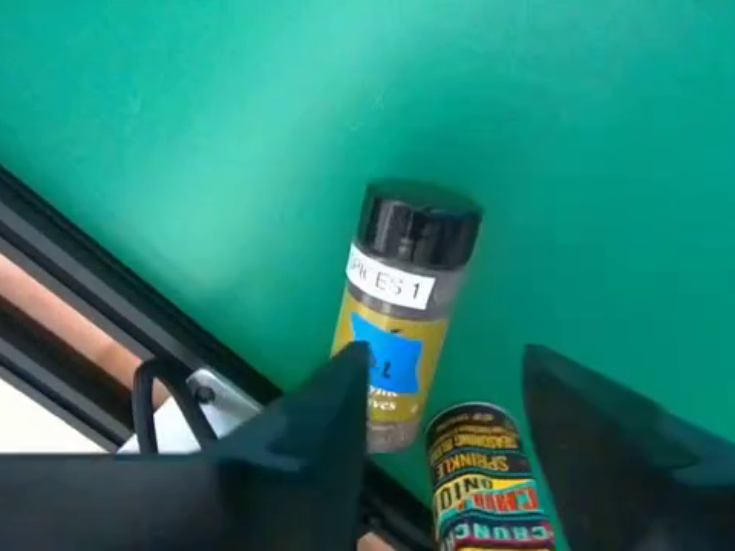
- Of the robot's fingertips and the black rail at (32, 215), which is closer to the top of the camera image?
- the black rail at (32, 215)
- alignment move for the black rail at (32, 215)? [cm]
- left: 16.0cm, up: 1.1cm
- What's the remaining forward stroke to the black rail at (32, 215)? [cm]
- approximately 10.6cm
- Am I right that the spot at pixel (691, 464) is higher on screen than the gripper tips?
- no
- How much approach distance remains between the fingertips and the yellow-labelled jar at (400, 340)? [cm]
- approximately 6.7cm
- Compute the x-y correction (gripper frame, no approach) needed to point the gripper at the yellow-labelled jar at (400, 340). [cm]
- left: 0.6cm, down: 2.7cm
